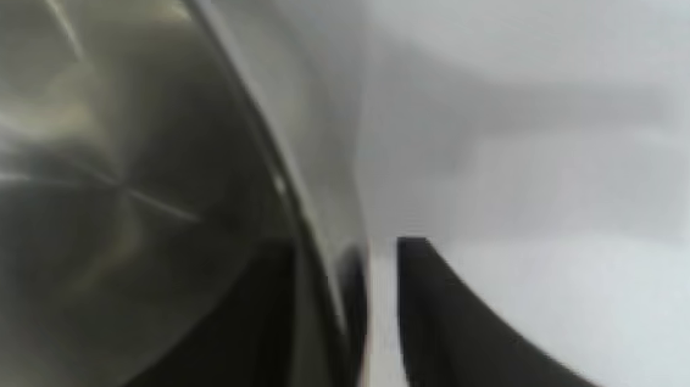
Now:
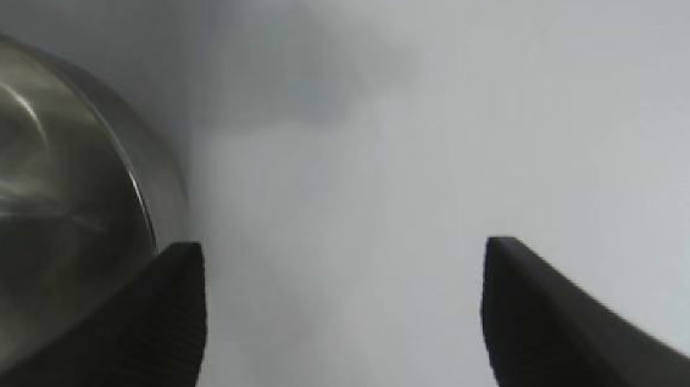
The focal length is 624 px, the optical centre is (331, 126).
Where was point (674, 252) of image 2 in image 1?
out of view
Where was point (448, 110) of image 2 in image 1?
out of view
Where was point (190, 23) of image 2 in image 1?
out of view
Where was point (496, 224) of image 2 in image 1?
out of view
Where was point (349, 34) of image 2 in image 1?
out of view
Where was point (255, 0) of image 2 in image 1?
out of view
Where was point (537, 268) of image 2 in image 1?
on the gripper
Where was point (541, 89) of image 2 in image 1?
out of view
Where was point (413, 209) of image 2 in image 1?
out of view
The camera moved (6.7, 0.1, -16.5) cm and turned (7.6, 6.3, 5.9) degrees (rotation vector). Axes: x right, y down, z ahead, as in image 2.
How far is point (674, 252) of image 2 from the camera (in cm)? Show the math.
In image 1: out of view, so can't triangulate
Estimated depth: about 27.5 cm
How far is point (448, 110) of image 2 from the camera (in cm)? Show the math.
In image 1: out of view, so can't triangulate
Estimated depth: about 29.1 cm
